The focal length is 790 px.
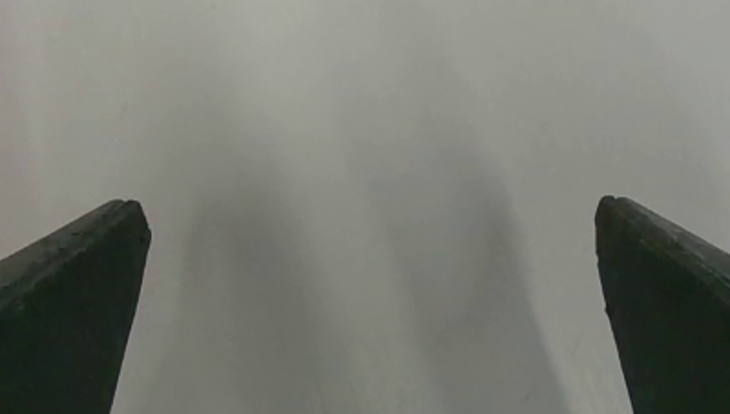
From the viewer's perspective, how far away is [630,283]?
0.431ft

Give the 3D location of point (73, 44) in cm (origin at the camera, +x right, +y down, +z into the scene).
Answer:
(-7.1, -4.0, 19.1)

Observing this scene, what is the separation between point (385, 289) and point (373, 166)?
0.098 feet

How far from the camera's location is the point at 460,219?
19.3 centimetres

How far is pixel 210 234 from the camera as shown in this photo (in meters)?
0.18

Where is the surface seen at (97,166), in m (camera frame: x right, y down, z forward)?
(-0.062, -0.010, 0.184)

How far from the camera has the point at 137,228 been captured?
146 millimetres

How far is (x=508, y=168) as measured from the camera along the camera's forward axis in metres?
0.20

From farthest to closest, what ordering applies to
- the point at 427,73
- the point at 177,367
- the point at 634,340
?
1. the point at 427,73
2. the point at 177,367
3. the point at 634,340

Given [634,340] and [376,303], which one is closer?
[634,340]

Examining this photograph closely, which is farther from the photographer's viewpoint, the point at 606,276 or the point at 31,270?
the point at 606,276

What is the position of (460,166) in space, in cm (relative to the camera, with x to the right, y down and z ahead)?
(2.4, -1.0, 19.6)

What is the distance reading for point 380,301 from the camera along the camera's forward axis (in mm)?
185

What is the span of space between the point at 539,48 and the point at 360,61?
0.160 feet

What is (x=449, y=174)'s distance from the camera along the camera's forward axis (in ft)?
0.64

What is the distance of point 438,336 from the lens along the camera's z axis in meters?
0.18

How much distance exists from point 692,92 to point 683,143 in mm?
16

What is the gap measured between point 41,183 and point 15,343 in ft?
0.30

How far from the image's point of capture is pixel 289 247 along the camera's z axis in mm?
186

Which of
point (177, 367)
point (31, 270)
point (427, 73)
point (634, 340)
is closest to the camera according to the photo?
point (31, 270)

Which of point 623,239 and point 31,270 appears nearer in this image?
point 31,270

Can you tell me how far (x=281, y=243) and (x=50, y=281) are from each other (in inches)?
3.20

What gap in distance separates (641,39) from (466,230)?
0.250ft
